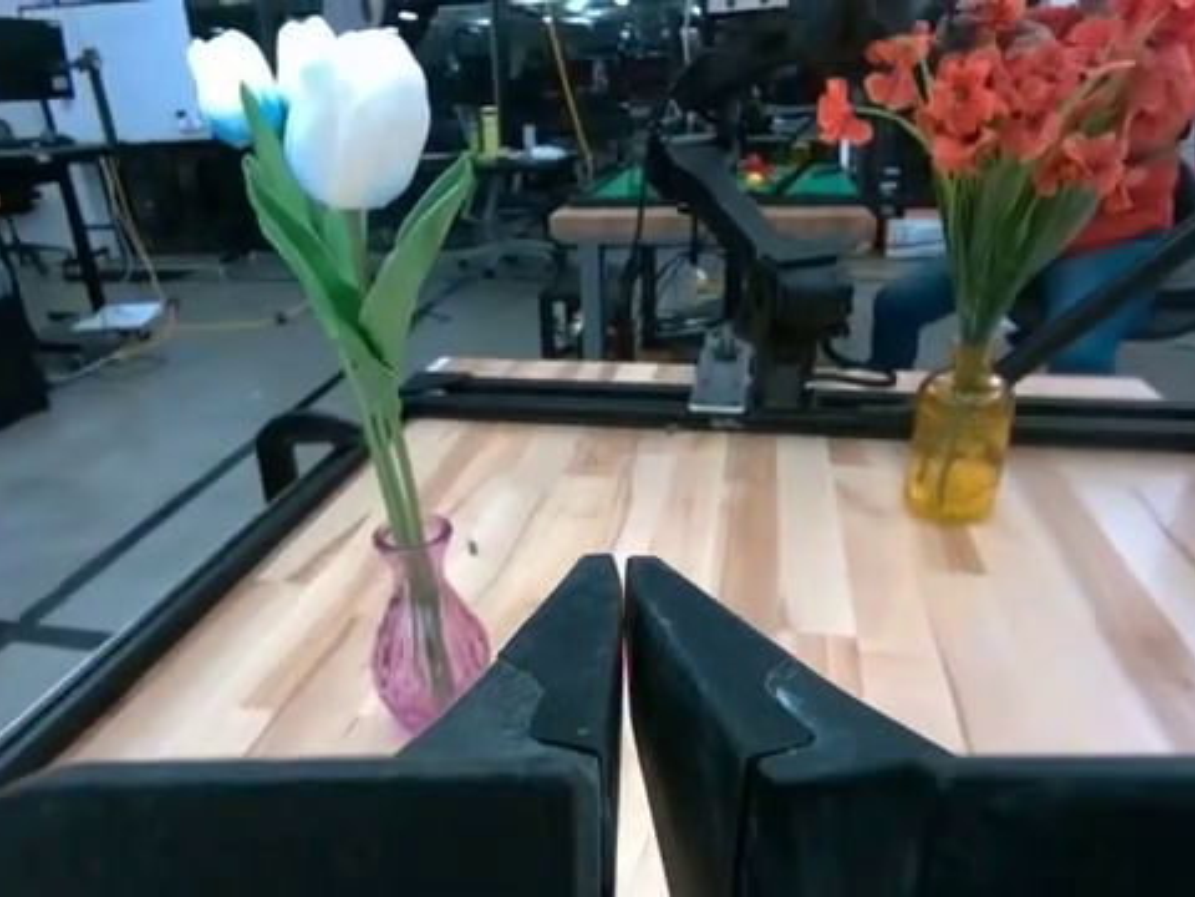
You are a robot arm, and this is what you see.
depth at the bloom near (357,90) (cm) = 20
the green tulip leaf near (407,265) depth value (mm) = 246
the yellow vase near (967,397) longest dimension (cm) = 13
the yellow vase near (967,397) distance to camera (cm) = 55
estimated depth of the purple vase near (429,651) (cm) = 39
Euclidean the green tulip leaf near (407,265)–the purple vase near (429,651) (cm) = 21
